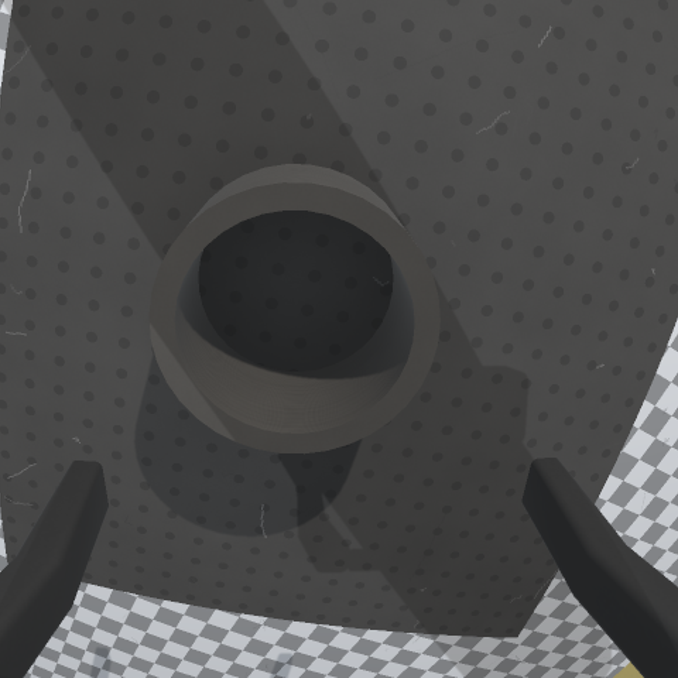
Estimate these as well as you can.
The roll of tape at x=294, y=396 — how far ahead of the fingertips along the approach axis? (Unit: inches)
Around 4.2 inches
